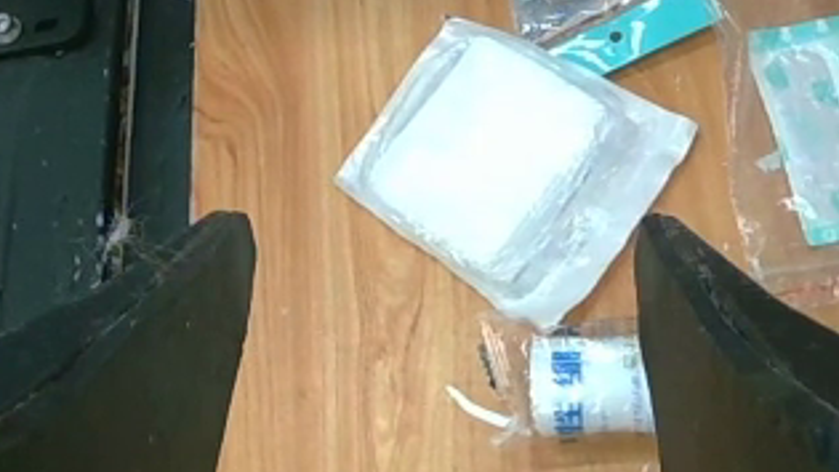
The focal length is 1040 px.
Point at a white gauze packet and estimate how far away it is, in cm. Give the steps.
Position in the image: (507, 158)
Edge pixels: (445, 259), (579, 70)
Apparent size = sqrt((579 - 445)^2 + (259 - 70)^2) = 232 px
True size ≈ 8.8 cm
Distance from the camera = focal length * true size / apparent size = 1040 * 8.8 / 232 = 39.4 cm
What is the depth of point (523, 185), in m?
0.379
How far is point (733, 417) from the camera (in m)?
0.093
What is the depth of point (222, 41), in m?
0.450
